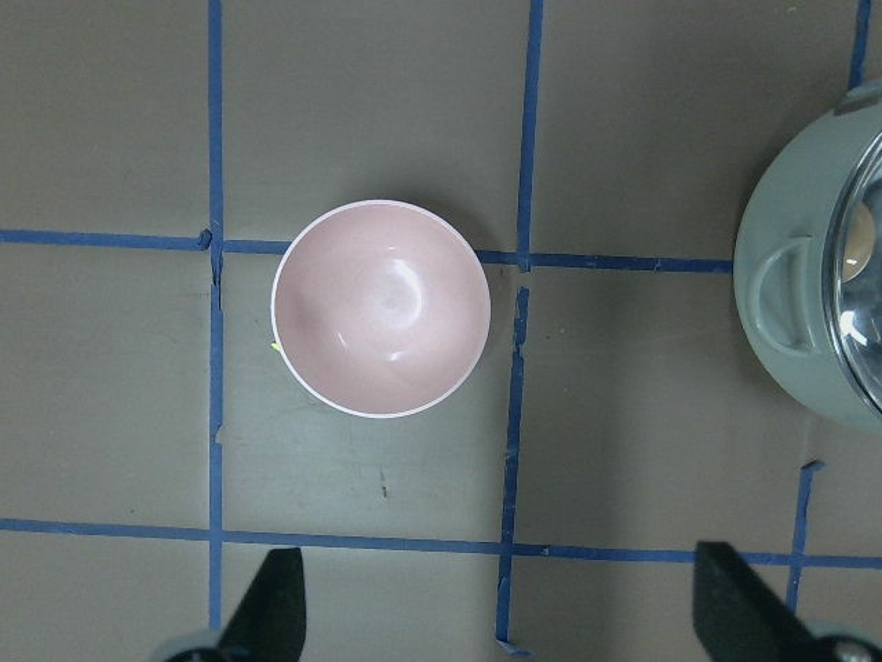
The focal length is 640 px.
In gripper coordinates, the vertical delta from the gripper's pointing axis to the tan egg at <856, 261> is 7.7 cm up.
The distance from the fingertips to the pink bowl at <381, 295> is 35.0 cm.
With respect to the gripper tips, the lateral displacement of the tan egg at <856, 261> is 27.0 cm right.
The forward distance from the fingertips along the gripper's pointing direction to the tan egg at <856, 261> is 28.5 cm.
